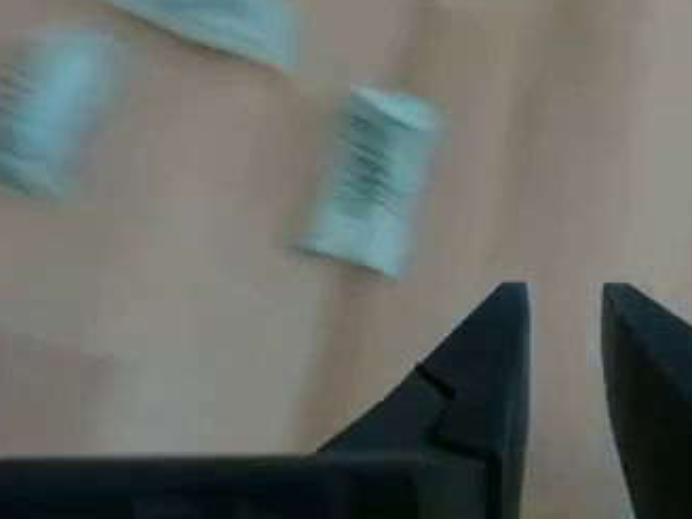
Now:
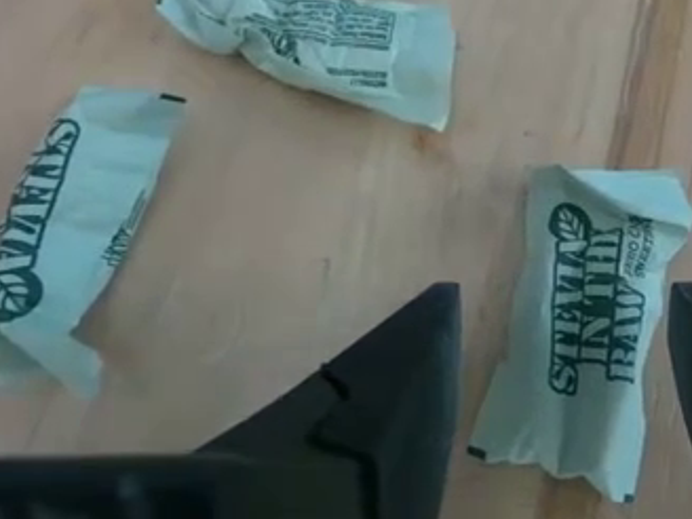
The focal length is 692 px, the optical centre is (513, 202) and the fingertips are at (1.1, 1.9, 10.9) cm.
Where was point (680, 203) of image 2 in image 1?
[426, 118]
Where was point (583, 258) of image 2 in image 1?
[366, 143]
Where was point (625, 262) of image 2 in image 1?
[386, 145]
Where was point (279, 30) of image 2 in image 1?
[182, 6]
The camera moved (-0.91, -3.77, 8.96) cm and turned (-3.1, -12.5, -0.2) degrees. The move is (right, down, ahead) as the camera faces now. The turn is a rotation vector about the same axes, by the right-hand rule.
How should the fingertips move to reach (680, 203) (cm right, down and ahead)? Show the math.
In image 1: (426, 118)
Lens distortion: small
With the camera's turn undone = (426, 118) rotated by (3.1, 12.5, 0.2) degrees = (578, 80)
Shift in y = 80 − 203 = -123 px
Pixels from centre = 80 − 202 = -122 px
Depth = (focal length × move down − pixels from centre × move ahead) ÷ shift = (692 × (-3.77) − (-122) × 8.96) ÷ (-123) = (-2608.84 − (-1093.12)) ÷ (-123) = -1515.72 ÷ (-123) = 12.3 cm
Right of the camera = (x − centre x) × depth ÷ focal length = (680 − 513) × 12.3 ÷ 692 = 3.0 cm
Down from the camera = (y − centre y) × depth ÷ focal length = (203 − 202) × 12.3 ÷ 692 = 0.0 cm
Offset = (right, down, depth) − fingertips = (3.0, 0.0, 12.3) − (1.1, 1.9, 10.9) = (1.9, -1.9, 1.4) cm
Between the fingers? no
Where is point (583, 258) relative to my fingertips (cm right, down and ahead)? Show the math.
In image 1: (366, 143)
Lens distortion: small
With the camera's turn undone = (366, 143) rotated by (3.1, 12.5, 0.2) degrees = (519, 106)
Shift in y = 106 − 258 = -152 px
Pixels from centre = 106 − 202 = -96 px
Depth = (focal length × move down − pixels from centre × move ahead) ÷ shift = (692 × (-3.77) − (-96) × 8.96) ÷ (-152) = (-2608.84 − (-860.16)) ÷ (-152) = -1748.68 ÷ (-152) = 11.5 cm
Right of the camera = (x − centre x) × depth ÷ focal length = (583 − 513) × 11.5 ÷ 692 = 1.2 cm
Down from the camera = (y − centre y) × depth ÷ focal length = (258 − 202) × 11.5 ÷ 692 = 0.9 cm
Offset = (right, down, depth) − fingertips = (1.2, 0.9, 11.5) − (1.1, 1.9, 10.9) = (0.1, -1.0, 0.6) cm
Between the fingers? maybe
